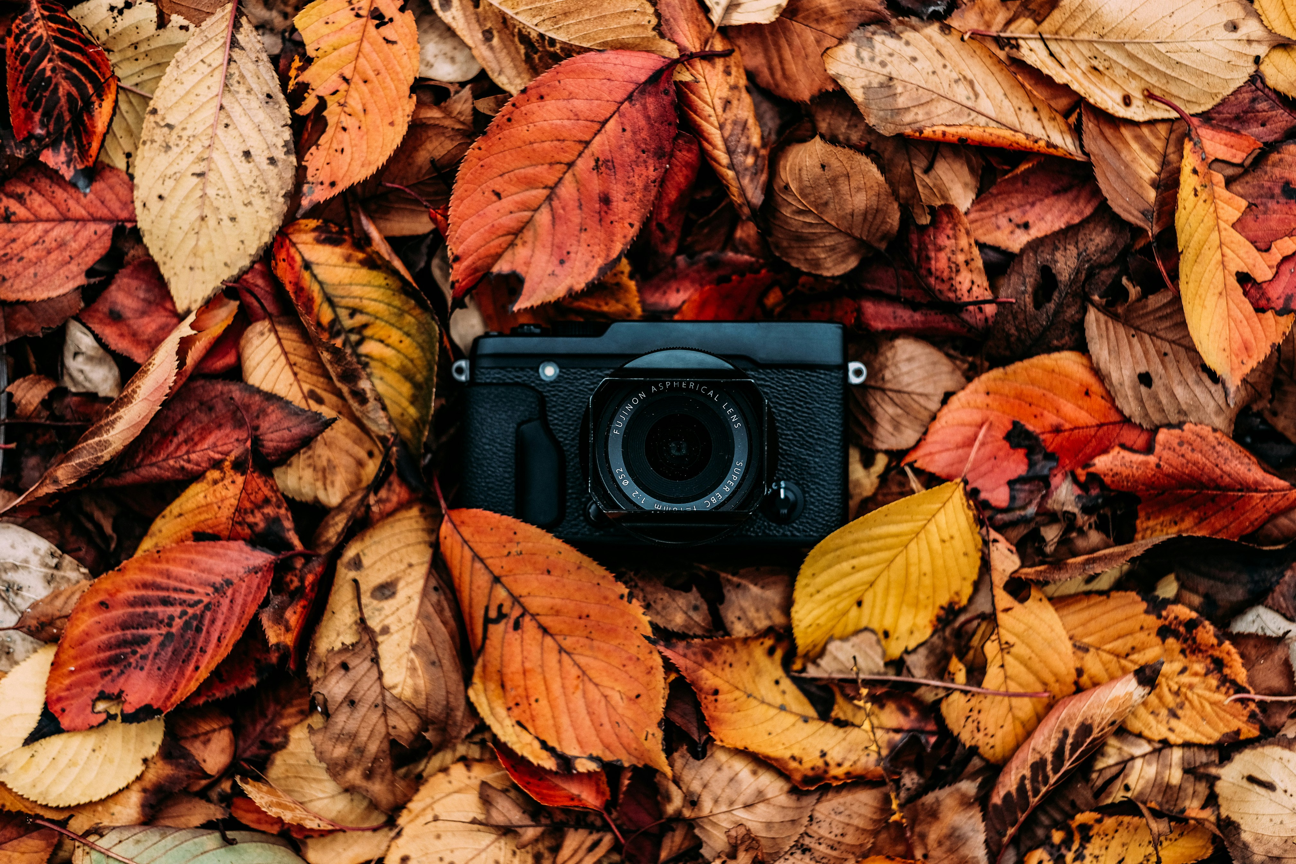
the orange leaf at pixel 555,645 breadth ... 5.5cm
the red leaf at pixel 565,175 breadth ... 5.3cm
the shriveled leaf at pixel 945,88 breadth ... 3.4cm
the black camera vs the brown leaf at pixel 1063,746 bigger ... The black camera
the orange leaf at pixel 555,645 observed depth ... 34.5cm
